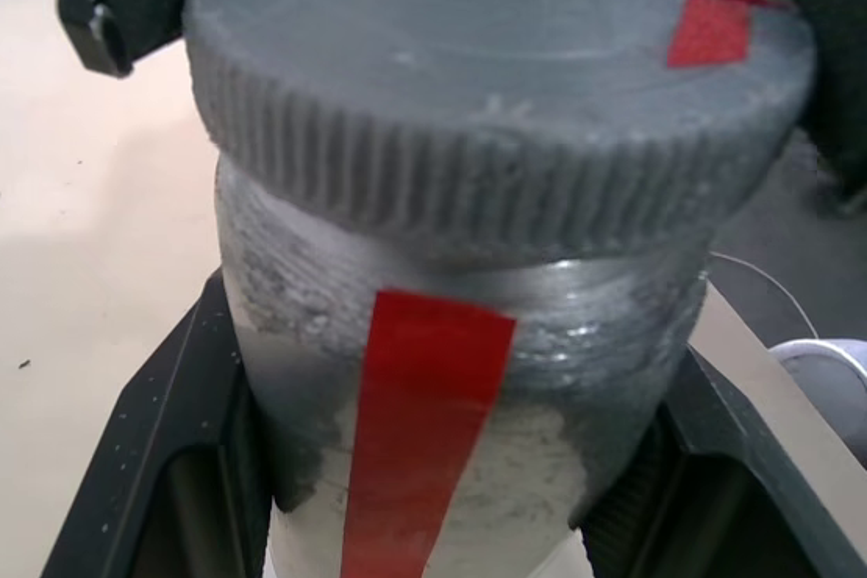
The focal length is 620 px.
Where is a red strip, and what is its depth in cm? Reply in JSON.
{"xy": [410, 469], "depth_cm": 5.6}
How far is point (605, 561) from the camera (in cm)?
6.8
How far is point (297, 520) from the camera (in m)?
0.069
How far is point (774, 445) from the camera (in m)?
0.060
